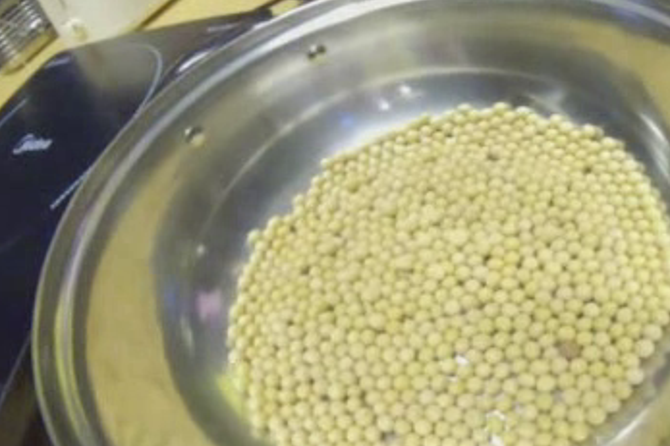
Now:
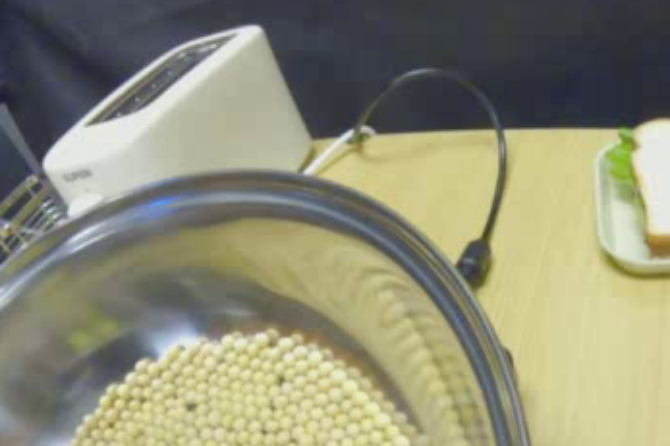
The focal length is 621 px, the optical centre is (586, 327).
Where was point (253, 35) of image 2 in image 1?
out of view
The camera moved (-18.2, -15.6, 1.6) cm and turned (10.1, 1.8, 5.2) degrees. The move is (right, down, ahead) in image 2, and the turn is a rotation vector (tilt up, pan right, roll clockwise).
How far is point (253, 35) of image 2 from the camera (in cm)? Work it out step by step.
Match in image 1: out of view, so can't triangulate
Depth by eye ~ 43.2 cm
